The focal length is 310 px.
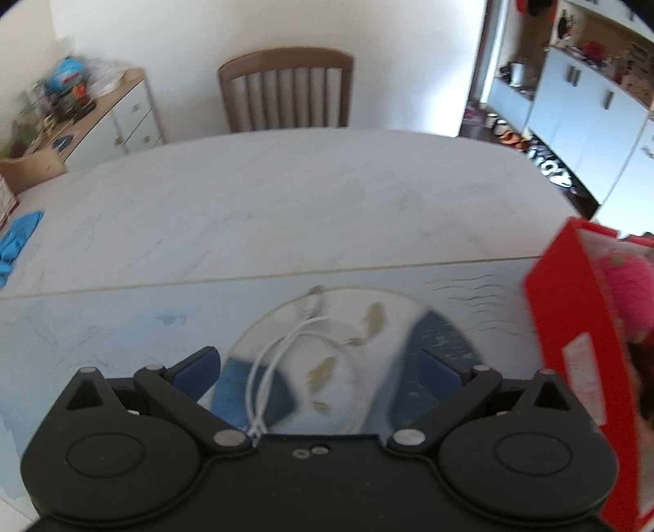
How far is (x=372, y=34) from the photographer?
31.50 inches

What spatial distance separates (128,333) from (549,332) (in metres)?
0.41

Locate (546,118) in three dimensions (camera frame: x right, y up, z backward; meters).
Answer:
(1.716, 1.223, -1.610)

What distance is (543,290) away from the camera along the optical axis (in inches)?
9.52

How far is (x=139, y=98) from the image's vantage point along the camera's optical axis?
77.6cm

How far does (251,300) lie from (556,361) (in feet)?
0.96

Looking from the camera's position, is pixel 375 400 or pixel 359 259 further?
pixel 359 259

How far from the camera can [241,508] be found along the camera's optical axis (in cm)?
4.0

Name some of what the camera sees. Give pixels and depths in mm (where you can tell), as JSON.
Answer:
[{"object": "blue printed mat", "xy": [123, 327], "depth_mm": 255}, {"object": "white cable", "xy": [275, 359]}, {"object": "blue cloth", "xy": [16, 242]}]

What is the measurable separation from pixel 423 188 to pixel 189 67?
3.193 feet

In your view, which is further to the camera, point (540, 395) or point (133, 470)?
point (540, 395)

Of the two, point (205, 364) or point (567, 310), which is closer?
point (205, 364)

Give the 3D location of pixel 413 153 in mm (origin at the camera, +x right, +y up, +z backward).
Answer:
(140, 191, -426)

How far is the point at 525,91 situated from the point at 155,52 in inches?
104.48

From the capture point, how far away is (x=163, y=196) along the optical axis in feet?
1.21

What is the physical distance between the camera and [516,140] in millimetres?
1927

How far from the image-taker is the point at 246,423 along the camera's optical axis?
0.21m

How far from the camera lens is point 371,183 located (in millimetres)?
378
